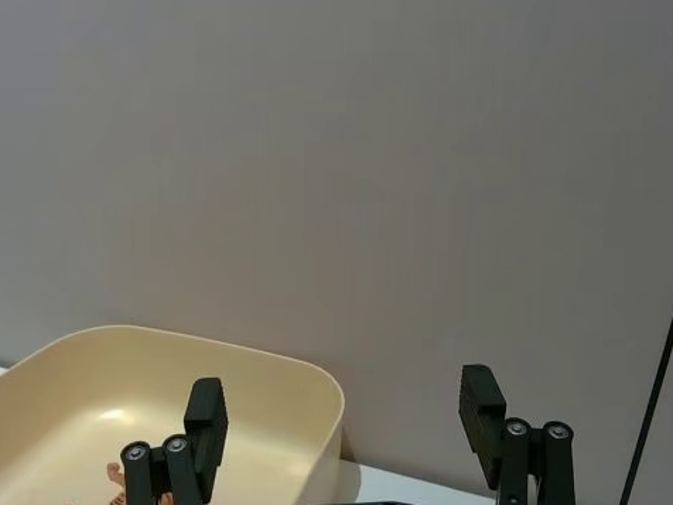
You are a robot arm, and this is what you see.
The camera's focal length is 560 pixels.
Camera-to-pixel (x=185, y=498) range? Use a full sentence.
Answer:
The photo places pixel (x=185, y=498) at a depth of 0.138 meters.
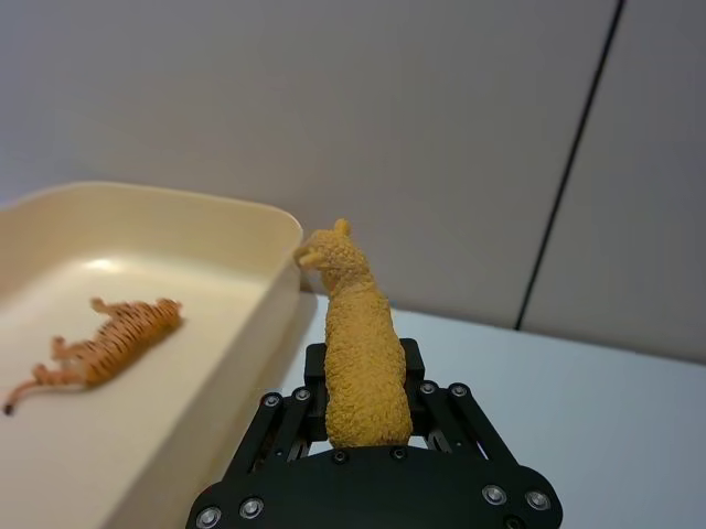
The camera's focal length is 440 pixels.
Camera-to-pixel (x=224, y=267) range? Use a full sentence.
Answer:
The photo places pixel (x=224, y=267) at a depth of 0.397 meters.
